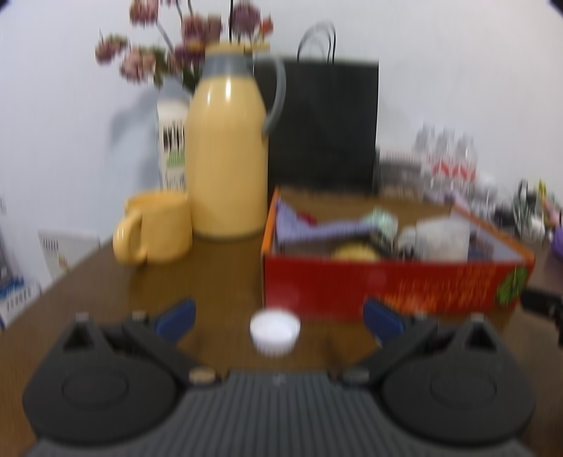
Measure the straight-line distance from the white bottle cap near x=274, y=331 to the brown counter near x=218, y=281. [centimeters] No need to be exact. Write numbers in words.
twelve centimetres

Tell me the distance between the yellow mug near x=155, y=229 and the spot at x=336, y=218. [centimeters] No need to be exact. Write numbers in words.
twenty-eight centimetres

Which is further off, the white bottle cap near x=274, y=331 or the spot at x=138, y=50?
the spot at x=138, y=50

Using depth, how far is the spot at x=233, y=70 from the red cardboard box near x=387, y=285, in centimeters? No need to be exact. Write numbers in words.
thirty-five centimetres

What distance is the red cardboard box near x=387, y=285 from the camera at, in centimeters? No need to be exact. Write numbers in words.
twenty-one centimetres

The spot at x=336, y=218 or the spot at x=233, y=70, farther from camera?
the spot at x=336, y=218

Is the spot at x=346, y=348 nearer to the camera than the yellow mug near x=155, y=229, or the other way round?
the spot at x=346, y=348

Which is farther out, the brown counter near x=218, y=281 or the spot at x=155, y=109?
the spot at x=155, y=109

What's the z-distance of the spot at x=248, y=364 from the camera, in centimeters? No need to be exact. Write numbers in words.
nineteen centimetres

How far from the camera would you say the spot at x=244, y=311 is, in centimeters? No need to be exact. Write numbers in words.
twenty-five centimetres

